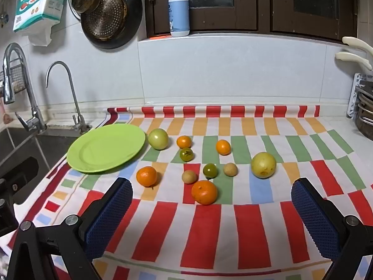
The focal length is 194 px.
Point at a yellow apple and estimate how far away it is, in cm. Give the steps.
Location: (263, 165)
Edge pixels: (264, 151), (264, 179)
Apparent span = 179 − 151 = 28 px
Actual span ≈ 5.1 cm
Distance from the camera = focal length × actual span ÷ apparent span = 194 × 5.1 ÷ 28 = 35.3 cm
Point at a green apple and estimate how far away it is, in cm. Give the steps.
Location: (158, 138)
Edge pixels: (155, 128), (162, 150)
Apparent span = √((162 − 155)² + (150 − 128)²) = 23 px
Actual span ≈ 5.2 cm
Distance from the camera = focal length × actual span ÷ apparent span = 194 × 5.2 ÷ 23 = 43.9 cm
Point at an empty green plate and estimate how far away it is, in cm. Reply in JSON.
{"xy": [105, 148], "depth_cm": 44.6}
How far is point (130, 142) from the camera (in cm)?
46.2
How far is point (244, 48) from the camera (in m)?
0.527
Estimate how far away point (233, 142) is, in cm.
47.1
